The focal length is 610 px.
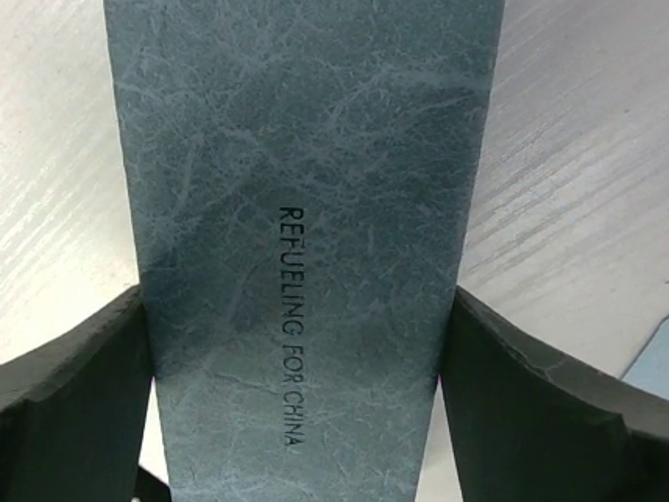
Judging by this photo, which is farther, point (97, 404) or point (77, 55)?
point (77, 55)

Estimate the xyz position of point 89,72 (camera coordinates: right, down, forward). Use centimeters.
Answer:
(-5.6, -4.1, 13.6)

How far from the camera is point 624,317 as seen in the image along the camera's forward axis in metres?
0.165

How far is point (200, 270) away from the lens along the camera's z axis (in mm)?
125

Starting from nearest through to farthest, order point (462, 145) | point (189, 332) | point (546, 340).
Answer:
point (462, 145) < point (189, 332) < point (546, 340)

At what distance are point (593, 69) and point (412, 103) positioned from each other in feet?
0.165

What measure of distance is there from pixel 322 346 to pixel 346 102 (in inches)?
2.15

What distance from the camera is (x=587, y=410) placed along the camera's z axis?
77 mm

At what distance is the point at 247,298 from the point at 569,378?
0.065 metres

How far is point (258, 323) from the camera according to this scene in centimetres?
13.1

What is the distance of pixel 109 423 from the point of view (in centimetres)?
10.3

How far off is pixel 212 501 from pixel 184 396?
0.121ft

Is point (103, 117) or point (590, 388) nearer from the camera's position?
point (590, 388)

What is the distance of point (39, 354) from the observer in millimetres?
98

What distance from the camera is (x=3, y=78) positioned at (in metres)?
0.137

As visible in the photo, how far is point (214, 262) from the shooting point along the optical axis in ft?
0.407

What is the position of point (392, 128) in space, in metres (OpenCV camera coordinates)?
(0.010, -0.022, 0.108)

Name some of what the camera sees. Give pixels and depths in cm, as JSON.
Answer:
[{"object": "grey-blue case", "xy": [306, 162], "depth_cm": 11.2}]
